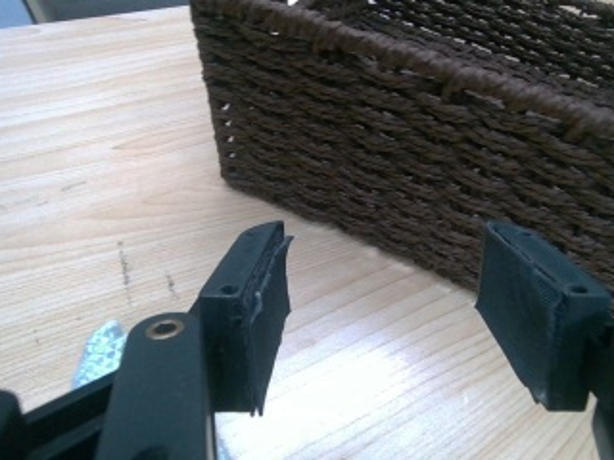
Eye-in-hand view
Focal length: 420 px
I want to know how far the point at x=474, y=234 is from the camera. Approx. 0.209 metres
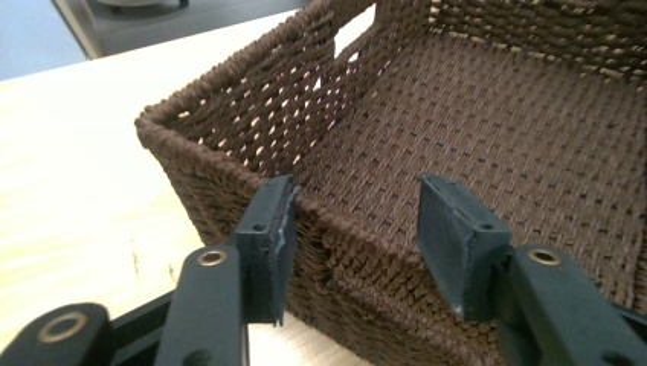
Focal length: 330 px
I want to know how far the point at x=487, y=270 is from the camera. Approx. 0.072 metres
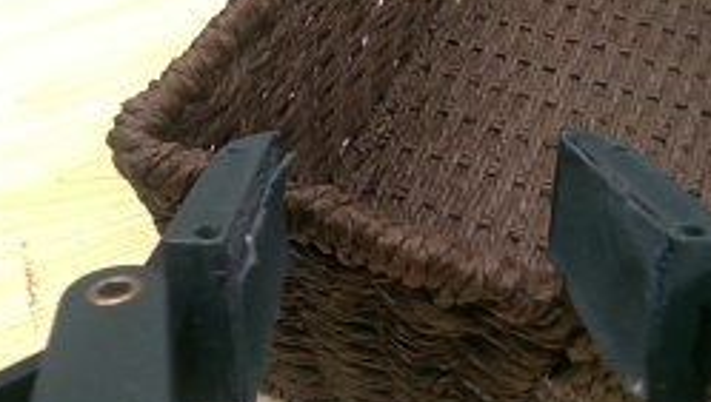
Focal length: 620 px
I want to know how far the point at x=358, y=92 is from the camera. Approx. 0.251 metres
